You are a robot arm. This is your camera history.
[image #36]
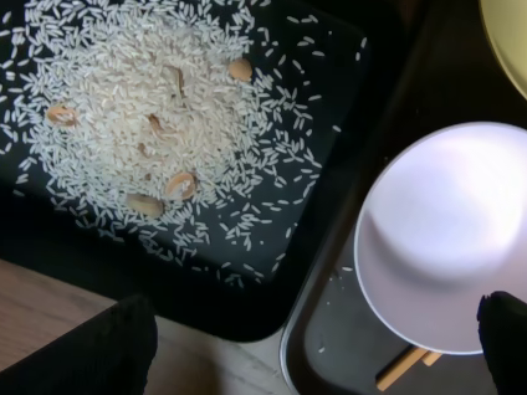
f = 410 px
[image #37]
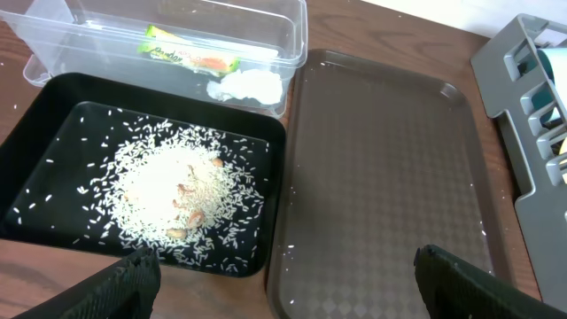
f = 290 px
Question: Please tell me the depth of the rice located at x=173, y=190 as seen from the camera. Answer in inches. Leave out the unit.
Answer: 12.7

